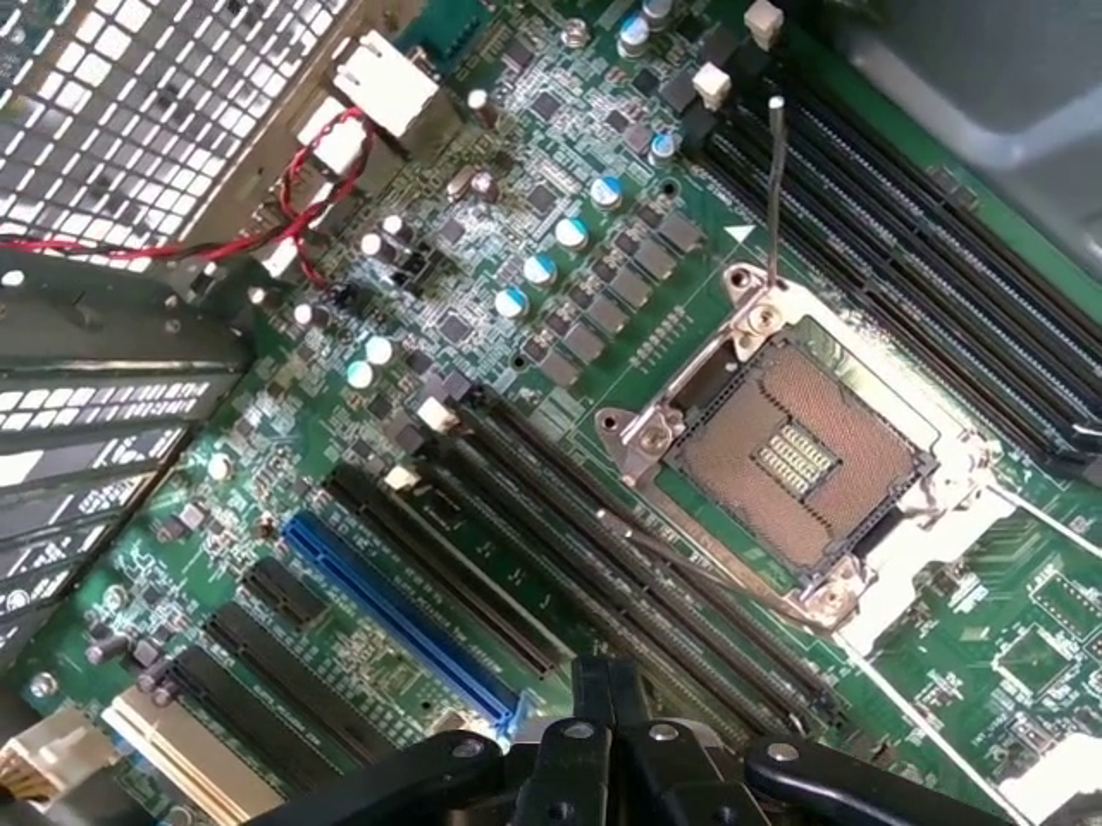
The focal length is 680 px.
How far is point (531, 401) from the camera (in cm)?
20.5
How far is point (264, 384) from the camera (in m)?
0.213
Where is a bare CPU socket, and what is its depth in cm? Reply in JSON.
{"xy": [803, 455], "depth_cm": 19.9}
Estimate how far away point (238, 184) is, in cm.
17.6
